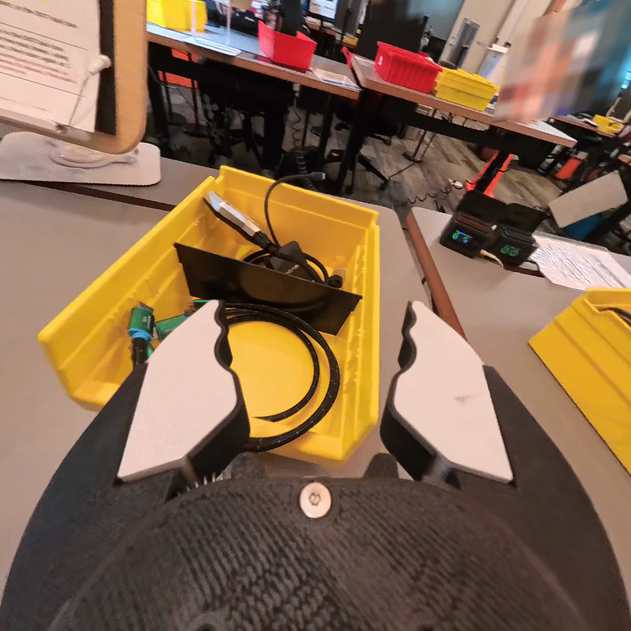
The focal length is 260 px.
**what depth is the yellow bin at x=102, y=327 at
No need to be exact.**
20 cm

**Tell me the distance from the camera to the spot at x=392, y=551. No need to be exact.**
4 cm

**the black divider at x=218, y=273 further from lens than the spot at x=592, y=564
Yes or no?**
yes

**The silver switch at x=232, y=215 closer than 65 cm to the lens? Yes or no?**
yes

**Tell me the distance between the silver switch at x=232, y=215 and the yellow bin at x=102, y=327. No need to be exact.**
17 cm

